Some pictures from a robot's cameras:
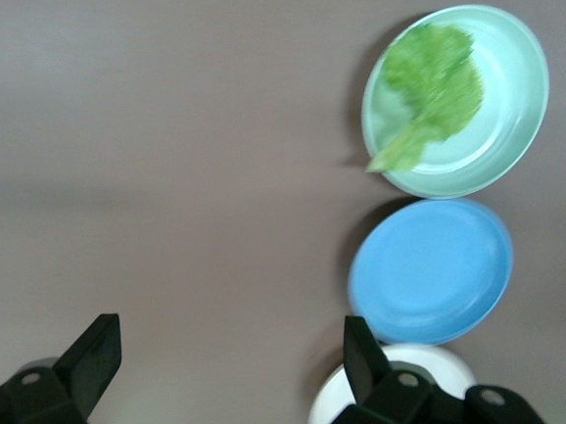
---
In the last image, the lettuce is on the right.
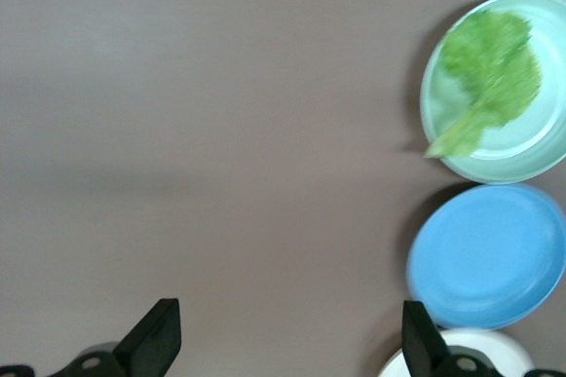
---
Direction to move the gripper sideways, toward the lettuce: right.
